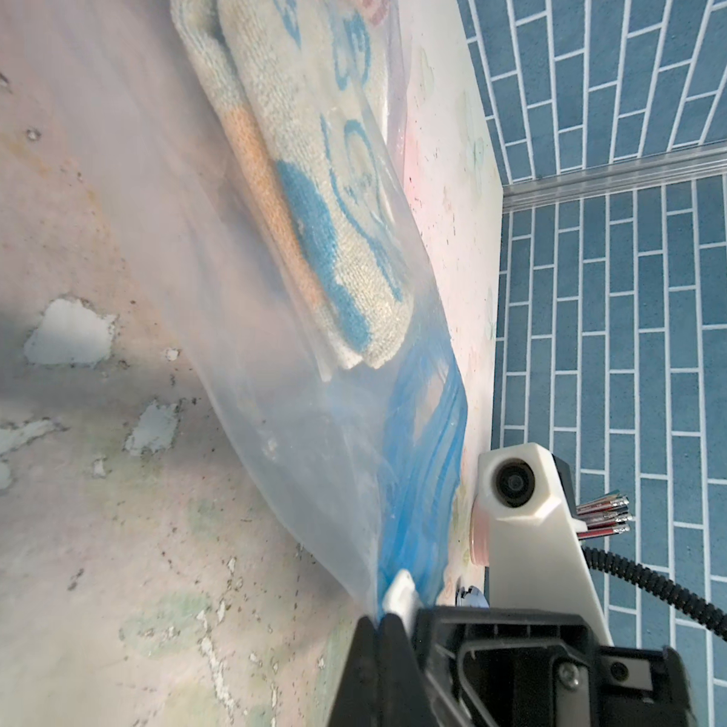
1. How far does the towel at [289, 62] sit from the gripper fingertips in centimetres? Tell me briefly.
Estimated at 18.7 cm.
